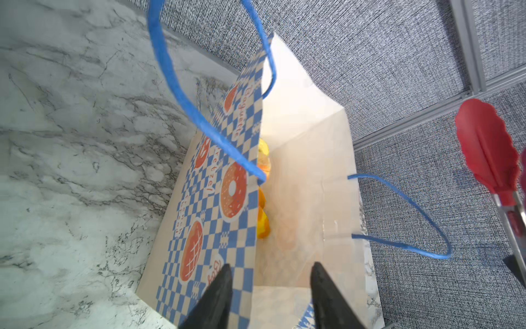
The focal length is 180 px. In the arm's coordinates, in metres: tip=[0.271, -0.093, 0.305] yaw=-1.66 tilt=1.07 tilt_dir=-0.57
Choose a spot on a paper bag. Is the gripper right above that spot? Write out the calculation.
Paper bag: at (205, 238)
Going straight down, the gripper lands at: (240, 266)
Error right in the picture ≈ 0.001 m
Error up in the picture ≈ 0.019 m
Picture right, in the arm's axes = (cos(yaw), sin(yaw)) = (cos(-1.66), sin(-1.66)) = (-0.089, -0.996)
Picture up, in the arm's axes = (-sin(yaw), cos(yaw)) = (0.996, -0.089)
Move = error right × picture right + error up × picture up = 0.001 × (-0.089, -0.996) + 0.019 × (0.996, -0.089) = (0.019, -0.003) m
New position = tip + move = (0.271, -0.093) + (0.019, -0.003) = (0.290, -0.096) m
Length of the move = √(0.019² + (-0.003)²) = 0.019 m
Lined up (within 0.02 m)? 0.019 < 0.02, so yes
